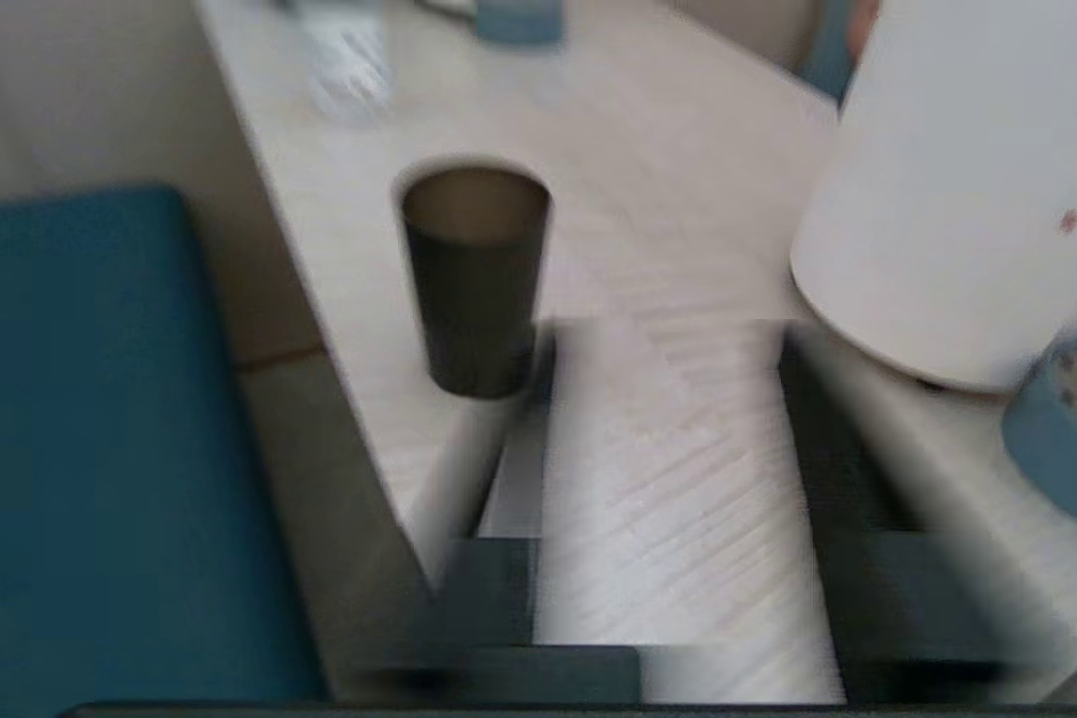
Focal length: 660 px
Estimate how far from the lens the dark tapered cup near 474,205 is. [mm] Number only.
351

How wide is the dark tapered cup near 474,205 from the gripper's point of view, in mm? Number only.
61

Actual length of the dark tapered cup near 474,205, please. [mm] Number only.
125

